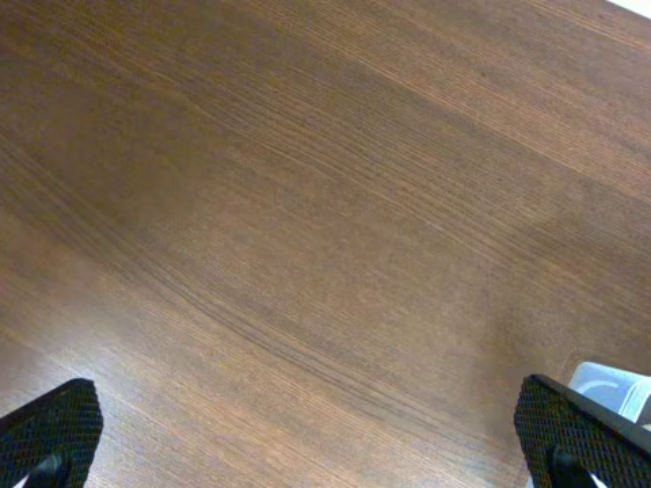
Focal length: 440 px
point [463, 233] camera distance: 39.3 centimeters.
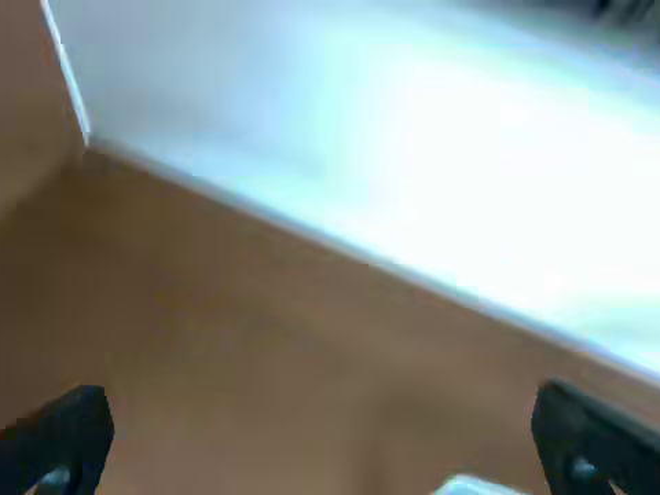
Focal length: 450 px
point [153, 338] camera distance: 59.9 centimeters.
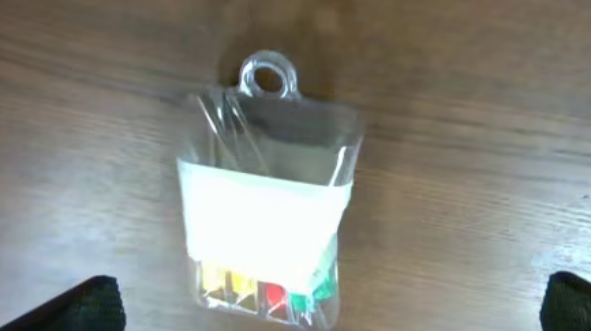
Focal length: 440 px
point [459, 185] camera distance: 18.9 centimeters.
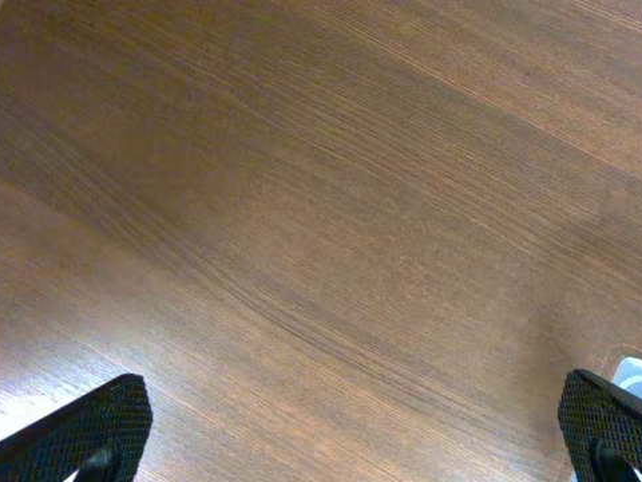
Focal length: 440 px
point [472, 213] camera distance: 38.2 centimeters.
